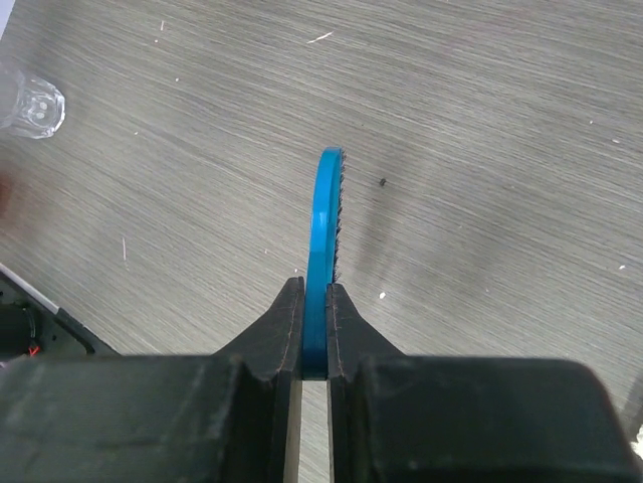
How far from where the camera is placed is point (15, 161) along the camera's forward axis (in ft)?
1.576

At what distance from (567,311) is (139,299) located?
389 millimetres

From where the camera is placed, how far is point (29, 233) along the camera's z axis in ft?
1.527

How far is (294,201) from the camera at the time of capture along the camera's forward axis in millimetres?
357

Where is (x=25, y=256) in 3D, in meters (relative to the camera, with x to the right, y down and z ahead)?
(-0.356, 0.018, 0.466)

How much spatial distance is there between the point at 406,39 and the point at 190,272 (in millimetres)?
291

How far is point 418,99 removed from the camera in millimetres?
326

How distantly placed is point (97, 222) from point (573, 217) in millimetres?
456

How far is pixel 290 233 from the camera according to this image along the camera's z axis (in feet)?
1.169

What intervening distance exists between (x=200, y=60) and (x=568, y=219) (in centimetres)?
36.6

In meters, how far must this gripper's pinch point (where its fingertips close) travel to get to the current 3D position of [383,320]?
0.190

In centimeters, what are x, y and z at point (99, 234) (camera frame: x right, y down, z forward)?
(-24.5, -0.7, 43.0)

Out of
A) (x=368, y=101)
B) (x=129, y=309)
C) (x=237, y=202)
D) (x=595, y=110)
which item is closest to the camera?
(x=595, y=110)

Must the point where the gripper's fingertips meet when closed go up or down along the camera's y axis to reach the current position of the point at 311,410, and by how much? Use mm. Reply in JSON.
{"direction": "down", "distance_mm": 129}

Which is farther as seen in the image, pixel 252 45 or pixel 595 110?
pixel 252 45

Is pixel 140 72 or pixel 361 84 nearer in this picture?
pixel 361 84

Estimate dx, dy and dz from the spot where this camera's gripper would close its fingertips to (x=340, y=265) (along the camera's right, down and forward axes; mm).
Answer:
(17, 3, 190)

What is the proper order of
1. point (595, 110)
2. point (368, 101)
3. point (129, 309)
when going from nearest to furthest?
point (595, 110)
point (368, 101)
point (129, 309)

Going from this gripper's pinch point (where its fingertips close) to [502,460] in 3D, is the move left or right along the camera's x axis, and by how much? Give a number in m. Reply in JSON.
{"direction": "right", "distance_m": 0.016}

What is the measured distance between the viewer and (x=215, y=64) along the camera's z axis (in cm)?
39.3

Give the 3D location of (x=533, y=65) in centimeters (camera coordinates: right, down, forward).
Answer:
(16.2, -13.4, 29.9)

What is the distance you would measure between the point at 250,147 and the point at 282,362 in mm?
326

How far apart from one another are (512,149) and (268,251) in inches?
8.67

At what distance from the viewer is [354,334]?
91 millimetres

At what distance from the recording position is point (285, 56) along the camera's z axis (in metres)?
0.368

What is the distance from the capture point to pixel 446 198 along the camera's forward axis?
0.315 m

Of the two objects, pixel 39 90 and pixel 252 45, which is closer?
pixel 252 45
